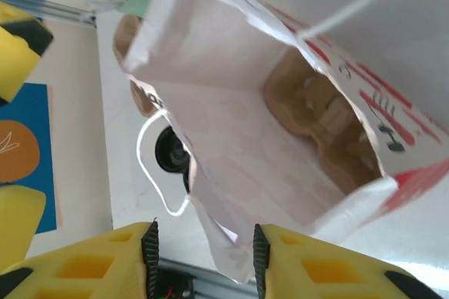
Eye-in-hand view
Prompt: If the end effector travels 90 mm straight along where it's pointed, does it stop short of the red paper bag at (250, 144)? Return a boolean.
Response: True

Prompt: Which side of the fingers is the red paper bag at (250, 144) on, and how far over? Give it in millimetres. Digits only. Count right as positive.
Response: +49

